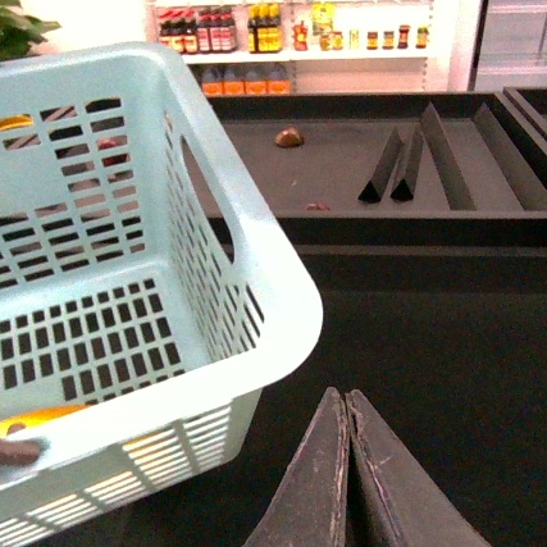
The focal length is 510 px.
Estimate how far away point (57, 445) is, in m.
0.177
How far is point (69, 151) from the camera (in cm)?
39.2
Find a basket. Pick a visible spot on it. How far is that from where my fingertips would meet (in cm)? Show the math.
Where the fingertips would meet: pixel (341, 407), depth ≈ 10.0 cm
Basket: pixel (63, 274), depth ≈ 45.5 cm
Ahead = object depth - fingertip depth = 45.5 - 10.0 = 35.5 cm
Right of the fingertips ≈ -22.1 cm
Down from the fingertips ≈ -3.9 cm
Distance = √(ahead² + right² + down²) = √(35.5² + (-22.1)² + (-3.9)²) = 42.0 cm
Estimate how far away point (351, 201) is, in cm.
103.5
